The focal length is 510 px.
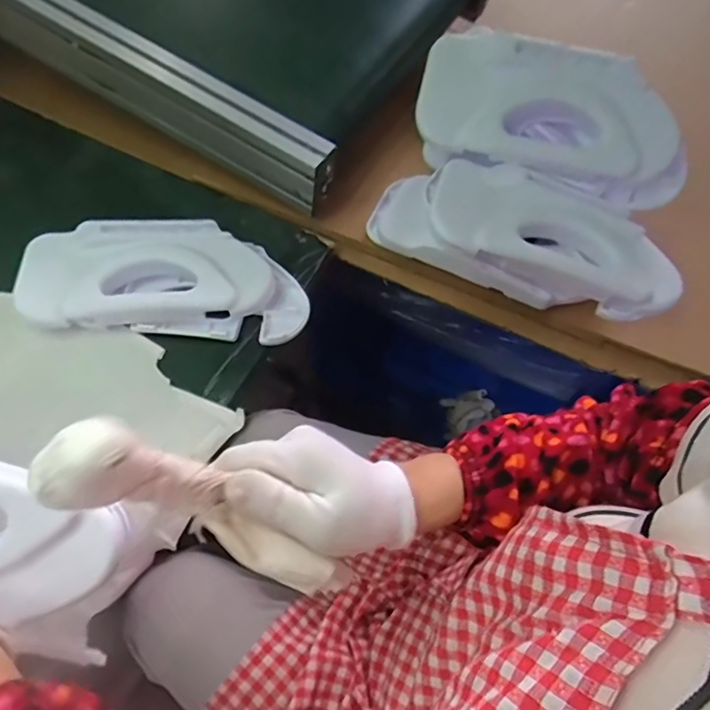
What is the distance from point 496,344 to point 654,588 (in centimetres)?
54.6

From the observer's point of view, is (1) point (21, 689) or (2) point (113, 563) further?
(2) point (113, 563)

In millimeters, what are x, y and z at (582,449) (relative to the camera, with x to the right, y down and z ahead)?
(151, 63, 337)

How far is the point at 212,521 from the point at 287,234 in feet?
1.333

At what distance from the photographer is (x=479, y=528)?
0.321 m

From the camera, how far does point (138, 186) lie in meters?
0.634

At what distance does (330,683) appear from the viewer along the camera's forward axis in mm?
417

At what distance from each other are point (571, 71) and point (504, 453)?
1.324 ft

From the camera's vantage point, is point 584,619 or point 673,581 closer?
point 673,581

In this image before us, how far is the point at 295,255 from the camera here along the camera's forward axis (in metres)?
0.602

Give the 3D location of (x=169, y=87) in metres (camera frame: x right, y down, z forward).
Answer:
(-0.203, -0.292, 0.555)

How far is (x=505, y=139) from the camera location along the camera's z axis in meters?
0.519

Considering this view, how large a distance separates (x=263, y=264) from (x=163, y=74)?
234 millimetres

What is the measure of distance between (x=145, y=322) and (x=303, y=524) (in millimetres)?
347

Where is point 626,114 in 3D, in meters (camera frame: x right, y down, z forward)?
(0.271, -0.241, 0.508)

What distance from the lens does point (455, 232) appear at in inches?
20.03

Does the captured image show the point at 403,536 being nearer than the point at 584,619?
No

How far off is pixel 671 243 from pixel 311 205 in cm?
67.2

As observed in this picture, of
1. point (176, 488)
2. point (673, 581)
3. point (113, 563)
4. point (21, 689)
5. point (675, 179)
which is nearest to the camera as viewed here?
point (673, 581)

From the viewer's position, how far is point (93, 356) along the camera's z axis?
528 millimetres

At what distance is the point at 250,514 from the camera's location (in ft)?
0.868

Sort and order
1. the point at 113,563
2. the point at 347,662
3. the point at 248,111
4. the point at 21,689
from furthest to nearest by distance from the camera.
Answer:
the point at 248,111 → the point at 347,662 → the point at 113,563 → the point at 21,689

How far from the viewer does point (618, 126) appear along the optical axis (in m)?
0.516
